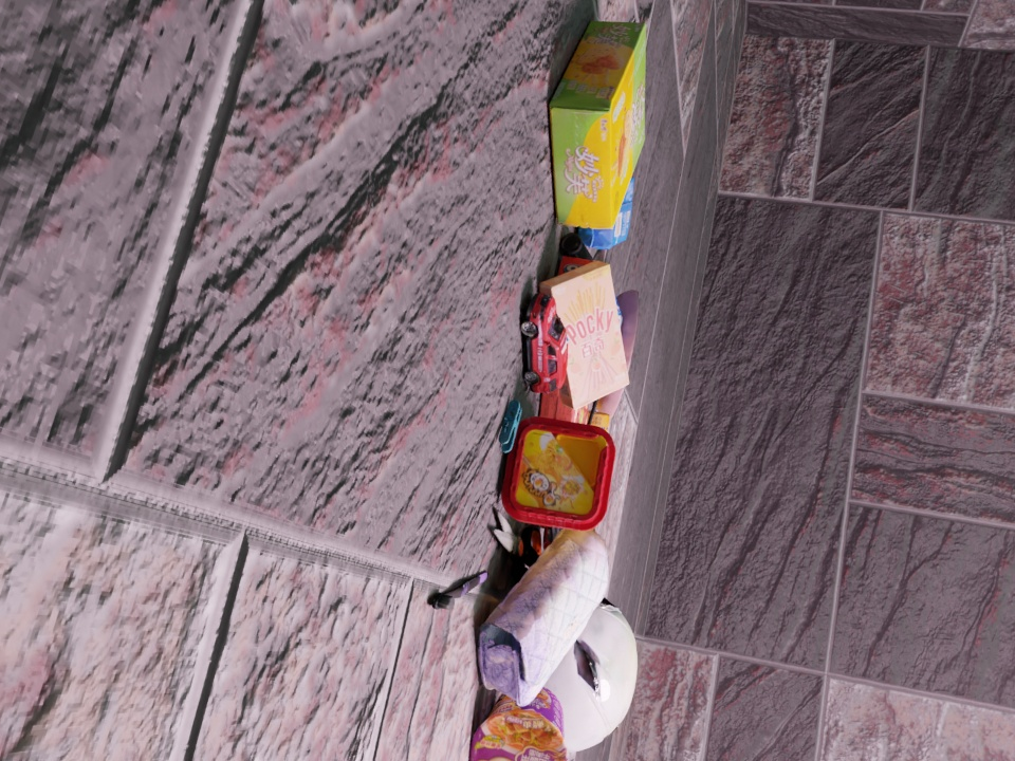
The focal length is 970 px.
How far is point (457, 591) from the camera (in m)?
0.940
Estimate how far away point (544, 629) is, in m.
1.068
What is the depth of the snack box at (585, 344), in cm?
112.6
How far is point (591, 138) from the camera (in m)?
1.089
